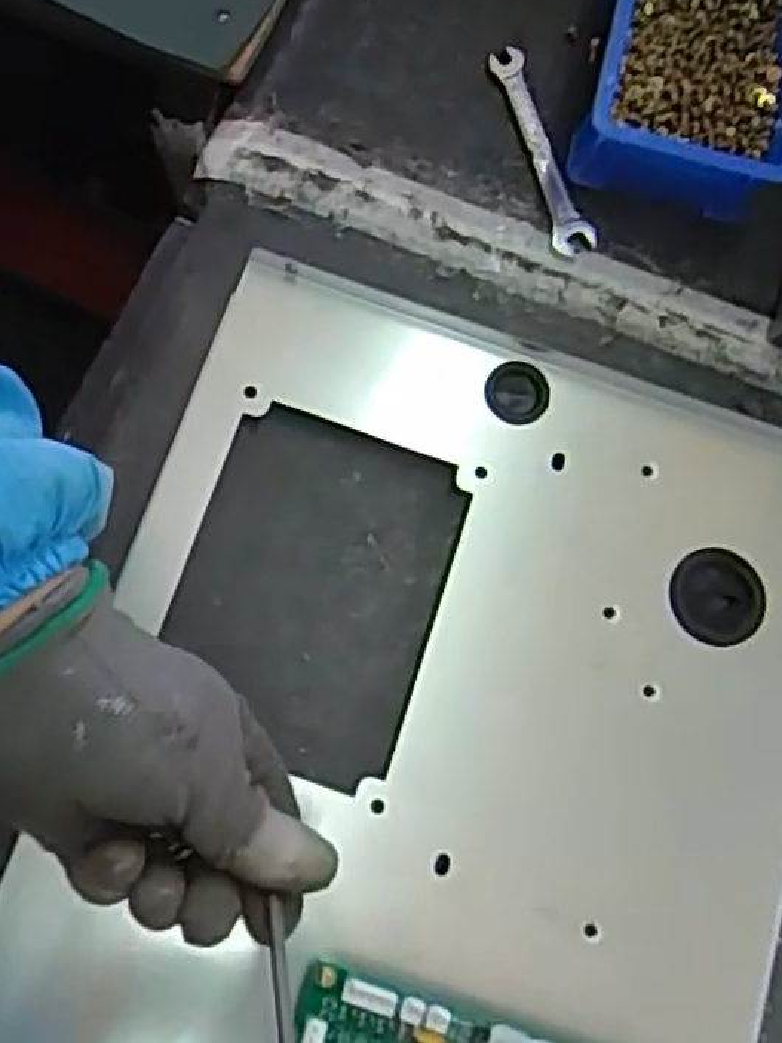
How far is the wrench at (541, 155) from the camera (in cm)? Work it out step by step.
Opposite edges: (497, 51), (581, 253)
Real size parallel to the image plane ≈ 11.2 cm
Apparent size = √((581 − 497)² + (253 − 51)²) = 219 px
Focal length ≈ 1020 px
Distance from the camera = focal length × real size ÷ apparent size = 1020 × 11.2 ÷ 219 = 52.2 cm
